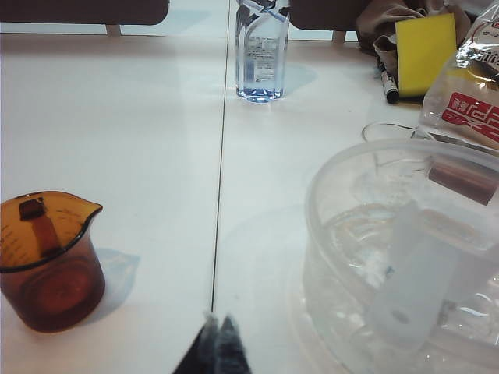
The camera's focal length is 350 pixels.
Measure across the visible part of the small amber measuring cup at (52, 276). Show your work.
True size ≈ 8.1 cm
Edges: (52, 191), (52, 332)
Size in the image = 332 - 191 = 141 px
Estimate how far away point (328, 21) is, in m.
0.627
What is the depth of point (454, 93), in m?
0.348
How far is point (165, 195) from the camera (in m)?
0.302
